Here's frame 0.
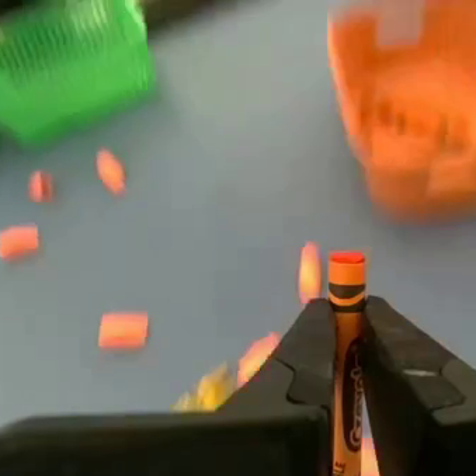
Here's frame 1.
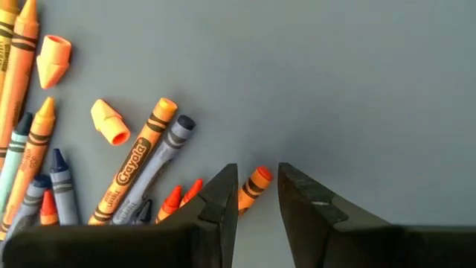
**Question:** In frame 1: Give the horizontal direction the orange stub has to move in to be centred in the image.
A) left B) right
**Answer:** B)

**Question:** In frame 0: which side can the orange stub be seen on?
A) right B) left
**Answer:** B)

